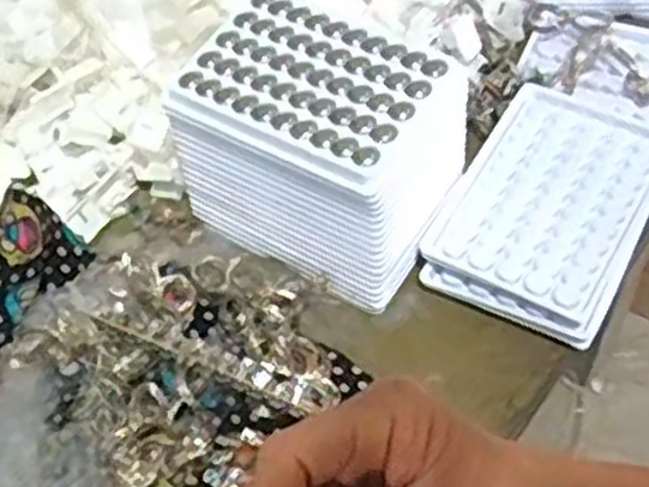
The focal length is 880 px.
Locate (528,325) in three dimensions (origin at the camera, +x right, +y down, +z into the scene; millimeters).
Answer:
(105, 42, 453)

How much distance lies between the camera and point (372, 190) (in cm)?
40.6

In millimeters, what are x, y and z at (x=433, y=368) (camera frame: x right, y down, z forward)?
(57, 66, 458)

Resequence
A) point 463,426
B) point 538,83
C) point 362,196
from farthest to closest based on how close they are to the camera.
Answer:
point 538,83 > point 362,196 > point 463,426

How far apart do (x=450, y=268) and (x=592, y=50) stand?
181mm

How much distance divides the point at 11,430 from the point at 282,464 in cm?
22.2

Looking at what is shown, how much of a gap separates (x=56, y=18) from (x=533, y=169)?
301 mm

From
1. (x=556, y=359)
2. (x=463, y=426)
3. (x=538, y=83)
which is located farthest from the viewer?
(x=538, y=83)

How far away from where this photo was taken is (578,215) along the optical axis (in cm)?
46.9

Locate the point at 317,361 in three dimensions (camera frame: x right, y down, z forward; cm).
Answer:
(-0.4, 6.1, 45.3)

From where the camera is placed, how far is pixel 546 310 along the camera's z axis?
1.461ft

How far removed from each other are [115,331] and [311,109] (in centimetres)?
14.6

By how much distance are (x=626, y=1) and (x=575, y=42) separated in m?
0.05

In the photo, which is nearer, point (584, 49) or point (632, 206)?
point (632, 206)

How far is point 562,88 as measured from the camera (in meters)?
0.52

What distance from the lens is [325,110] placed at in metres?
0.43

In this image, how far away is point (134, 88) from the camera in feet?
1.74

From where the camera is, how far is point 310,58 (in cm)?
44.7

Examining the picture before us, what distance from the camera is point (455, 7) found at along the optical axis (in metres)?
0.56

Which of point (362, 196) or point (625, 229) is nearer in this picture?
point (362, 196)

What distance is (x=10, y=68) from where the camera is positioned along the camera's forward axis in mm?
551
